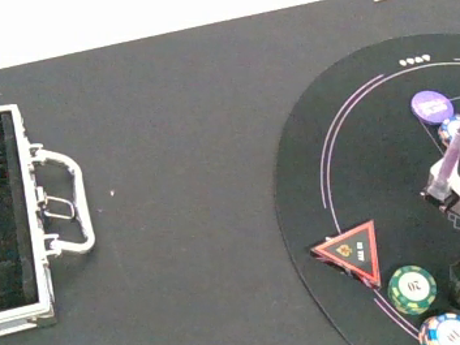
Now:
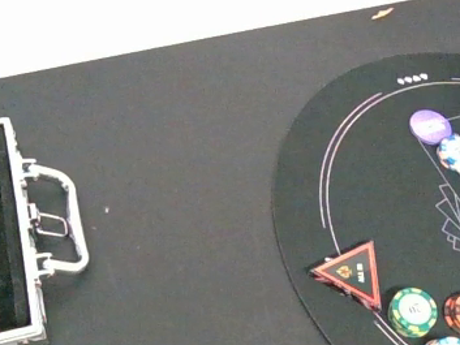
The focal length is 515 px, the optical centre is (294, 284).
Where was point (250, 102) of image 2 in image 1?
[252, 86]
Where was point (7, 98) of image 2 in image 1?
[15, 86]
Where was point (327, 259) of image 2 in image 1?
[328, 238]
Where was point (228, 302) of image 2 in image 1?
[230, 281]
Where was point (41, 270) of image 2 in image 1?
[48, 250]
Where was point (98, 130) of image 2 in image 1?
[103, 116]
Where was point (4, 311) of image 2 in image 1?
[14, 290]
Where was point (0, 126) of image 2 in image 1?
[8, 113]
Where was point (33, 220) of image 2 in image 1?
[40, 203]
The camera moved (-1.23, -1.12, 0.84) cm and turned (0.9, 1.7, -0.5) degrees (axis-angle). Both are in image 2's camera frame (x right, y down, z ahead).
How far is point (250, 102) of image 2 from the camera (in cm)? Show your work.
Match in image 1: (252, 86)
Lens distortion: small
With the camera's turn undone = (252, 86) rotated by (-0.9, -1.7, 0.5) degrees = (239, 94)
Disparity in x = 239 - 250 = -11 px
Pixels from centre = 239 - 294 = -55 px
Depth = (focal length * move right - pixels from centre * move ahead) / disparity = (515 * (-1.23) - (-55) * 0.84) / (-11) = (-633.45 - (-46.2)) / (-11) = -587.25 / (-11) = 53.4 cm
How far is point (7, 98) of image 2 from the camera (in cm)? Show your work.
Match in image 1: (15, 86)
Lens distortion: too large to triangulate
Depth by eye: about 49.0 cm
